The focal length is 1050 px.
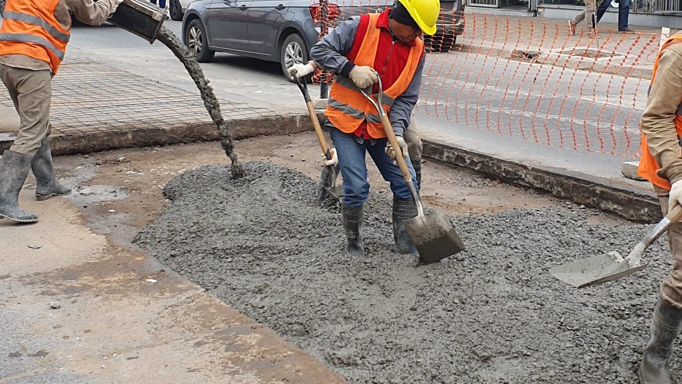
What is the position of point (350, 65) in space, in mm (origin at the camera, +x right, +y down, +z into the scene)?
(52, -651, 5370)

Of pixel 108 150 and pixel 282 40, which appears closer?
pixel 108 150

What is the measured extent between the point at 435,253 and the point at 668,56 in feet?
6.24

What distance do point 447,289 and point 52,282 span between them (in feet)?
6.59

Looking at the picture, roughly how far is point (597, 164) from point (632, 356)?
399 centimetres

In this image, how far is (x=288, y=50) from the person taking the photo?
44.0 feet

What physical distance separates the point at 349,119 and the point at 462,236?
1.01 meters

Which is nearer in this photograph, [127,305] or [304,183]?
[127,305]

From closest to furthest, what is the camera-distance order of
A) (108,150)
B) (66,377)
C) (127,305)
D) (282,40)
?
1. (66,377)
2. (127,305)
3. (108,150)
4. (282,40)

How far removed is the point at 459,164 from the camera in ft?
26.2

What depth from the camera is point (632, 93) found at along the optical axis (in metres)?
12.4

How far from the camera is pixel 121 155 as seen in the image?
8583 millimetres

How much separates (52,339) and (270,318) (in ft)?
3.12

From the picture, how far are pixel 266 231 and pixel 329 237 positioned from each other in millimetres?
396

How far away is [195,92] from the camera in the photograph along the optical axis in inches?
452

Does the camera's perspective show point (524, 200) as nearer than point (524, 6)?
Yes

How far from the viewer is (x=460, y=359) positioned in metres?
4.25

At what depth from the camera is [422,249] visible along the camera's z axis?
208 inches

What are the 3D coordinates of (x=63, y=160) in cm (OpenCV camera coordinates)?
(-217, -25, 838)

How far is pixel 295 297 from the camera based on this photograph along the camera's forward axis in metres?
5.03

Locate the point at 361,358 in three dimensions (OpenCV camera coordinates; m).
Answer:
(0.09, 0.68, 4.34)

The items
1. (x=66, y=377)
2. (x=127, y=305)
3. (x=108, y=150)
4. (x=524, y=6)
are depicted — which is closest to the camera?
(x=66, y=377)

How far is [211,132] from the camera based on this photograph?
911cm
